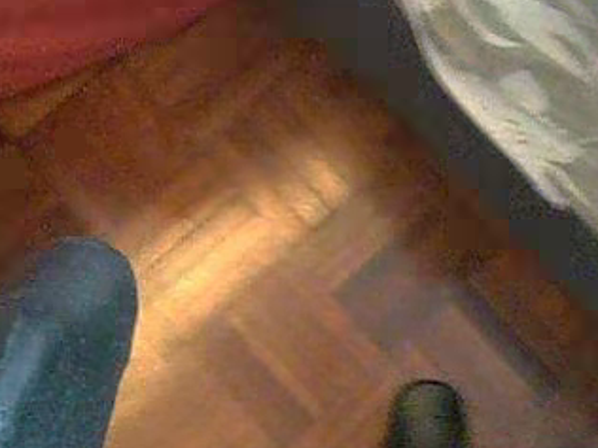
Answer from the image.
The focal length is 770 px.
the spot at pixel [315, 140] z distance from camera:
68.3 cm.
camera range to the spot at pixel [197, 441]:
64.5 cm.
the spot at pixel [320, 248] depth estimate:
66.9 cm.
which farther the spot at pixel [443, 19] vs the spot at pixel [161, 87]:
The spot at pixel [161, 87].
sensor-to-spot at pixel [351, 312] distance:
65.9 cm.
